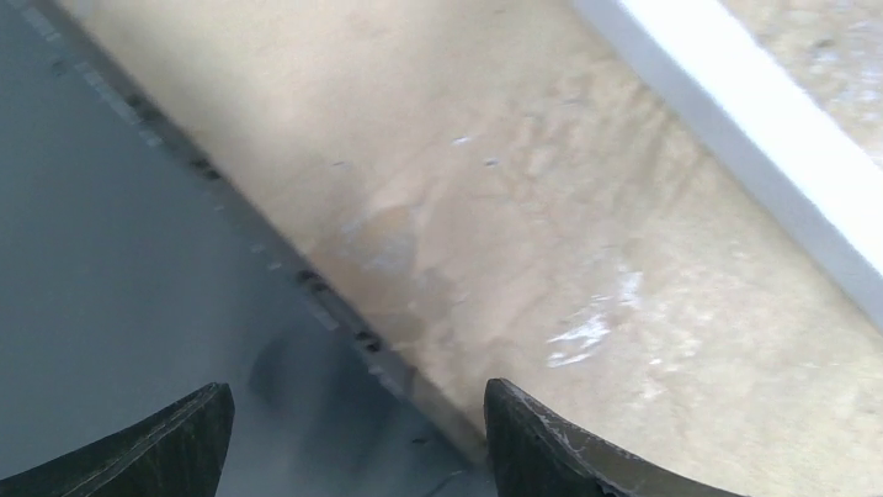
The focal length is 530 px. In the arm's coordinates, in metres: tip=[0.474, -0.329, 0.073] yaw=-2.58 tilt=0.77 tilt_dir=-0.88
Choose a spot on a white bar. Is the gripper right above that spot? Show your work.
White bar: pixel (803, 169)
Going straight down, the gripper lands at: (364, 382)
Gap right in the picture ≈ 0.130 m
Gap up in the picture ≈ 0.065 m
Picture right, in the arm's axes = (cos(yaw), sin(yaw)) = (cos(-2.58), sin(-2.58)) = (-0.846, -0.533)
Picture up, in the arm's axes = (-sin(yaw), cos(yaw)) = (0.533, -0.846)
Move = gap right × picture right + gap up × picture up = 0.130 × (-0.846, -0.533) + 0.065 × (0.533, -0.846) = (-0.075, -0.124) m
New position = tip + move = (0.474, -0.329) + (-0.075, -0.124) = (0.399, -0.453) m
Length of the move = √((-0.075)² + (-0.124)²) = 0.145 m
Lined up (within 0.02 m)? 0.145 ≥ 0.02, so no
